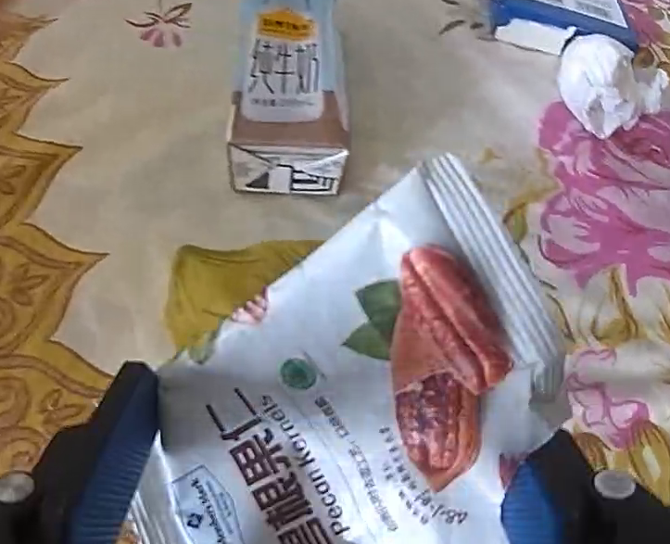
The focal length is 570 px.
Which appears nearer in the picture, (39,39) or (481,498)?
(481,498)

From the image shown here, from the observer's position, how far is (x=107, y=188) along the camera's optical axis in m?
0.239

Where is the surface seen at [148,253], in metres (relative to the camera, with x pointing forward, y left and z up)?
(0.227, 0.077, 0.007)

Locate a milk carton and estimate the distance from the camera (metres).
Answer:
(290, 83), 0.228 metres

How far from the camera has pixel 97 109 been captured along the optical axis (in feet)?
0.851

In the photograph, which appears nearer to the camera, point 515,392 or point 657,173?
point 515,392

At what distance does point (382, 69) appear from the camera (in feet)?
0.937

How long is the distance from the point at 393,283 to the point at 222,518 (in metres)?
0.058

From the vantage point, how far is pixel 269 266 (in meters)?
0.229

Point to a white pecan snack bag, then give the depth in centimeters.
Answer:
(364,417), 10.1 centimeters

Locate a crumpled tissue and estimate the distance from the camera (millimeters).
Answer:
[605,83], 253 millimeters

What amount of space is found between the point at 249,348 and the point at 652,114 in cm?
29.0

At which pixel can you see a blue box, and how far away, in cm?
(559,5), 28.8 cm

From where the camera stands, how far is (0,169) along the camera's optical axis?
0.238m

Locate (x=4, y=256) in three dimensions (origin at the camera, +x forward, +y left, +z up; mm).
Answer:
(219, 144, 5)

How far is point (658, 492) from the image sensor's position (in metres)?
0.196

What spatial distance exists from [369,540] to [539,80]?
0.269m

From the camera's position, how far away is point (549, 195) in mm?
259

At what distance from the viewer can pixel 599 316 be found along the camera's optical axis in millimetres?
230

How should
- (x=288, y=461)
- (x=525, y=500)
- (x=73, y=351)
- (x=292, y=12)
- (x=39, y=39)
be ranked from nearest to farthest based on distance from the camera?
(x=525, y=500) → (x=288, y=461) → (x=73, y=351) → (x=292, y=12) → (x=39, y=39)
